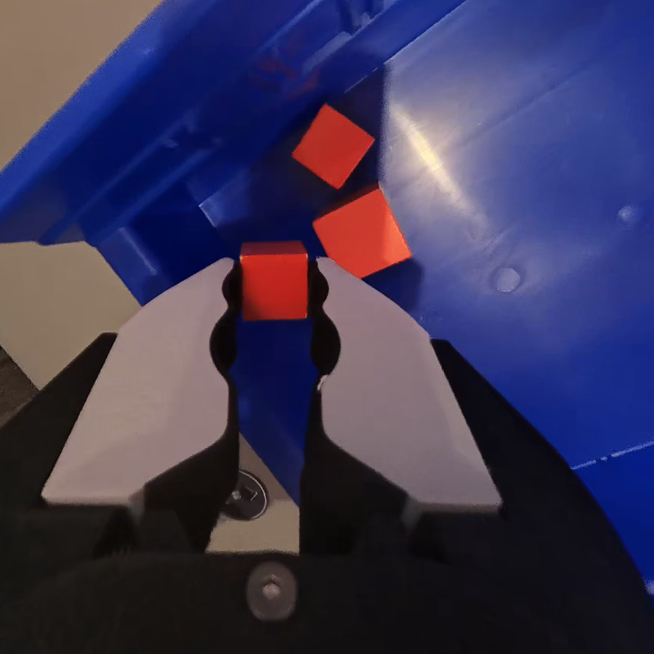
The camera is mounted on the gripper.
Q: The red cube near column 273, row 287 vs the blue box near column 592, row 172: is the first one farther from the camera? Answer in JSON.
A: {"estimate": false}
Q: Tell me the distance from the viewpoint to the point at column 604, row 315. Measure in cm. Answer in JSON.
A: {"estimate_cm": 17.5}
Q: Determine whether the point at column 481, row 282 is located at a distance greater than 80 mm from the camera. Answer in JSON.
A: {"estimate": true}
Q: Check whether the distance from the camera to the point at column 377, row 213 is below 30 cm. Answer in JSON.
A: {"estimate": true}
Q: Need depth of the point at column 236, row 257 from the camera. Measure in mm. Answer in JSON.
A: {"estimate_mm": 177}
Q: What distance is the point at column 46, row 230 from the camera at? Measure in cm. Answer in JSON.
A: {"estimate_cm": 9.7}
